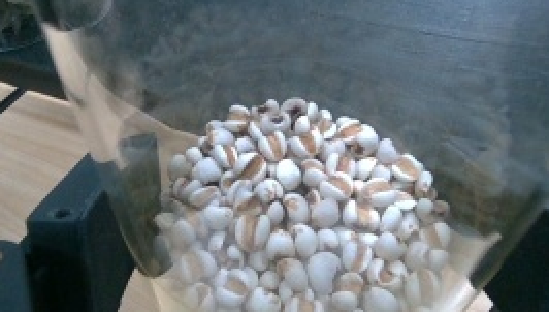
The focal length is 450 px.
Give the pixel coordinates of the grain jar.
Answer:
[304, 230]

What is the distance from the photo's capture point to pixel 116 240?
0.261ft

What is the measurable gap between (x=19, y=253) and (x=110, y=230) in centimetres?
1.6

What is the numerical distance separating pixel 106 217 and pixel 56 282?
12mm

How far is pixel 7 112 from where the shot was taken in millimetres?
470

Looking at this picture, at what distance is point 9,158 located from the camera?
0.43 metres

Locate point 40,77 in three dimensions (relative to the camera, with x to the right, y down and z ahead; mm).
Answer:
(-96, -32, 179)

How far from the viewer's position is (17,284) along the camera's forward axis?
0.189ft

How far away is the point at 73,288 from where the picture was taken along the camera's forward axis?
2.74 inches

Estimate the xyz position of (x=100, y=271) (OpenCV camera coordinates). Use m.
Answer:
(-0.029, 0.019, 0.073)

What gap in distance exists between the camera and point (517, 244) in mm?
81

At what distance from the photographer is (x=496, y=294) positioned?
0.289 feet

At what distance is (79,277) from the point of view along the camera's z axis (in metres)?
0.07
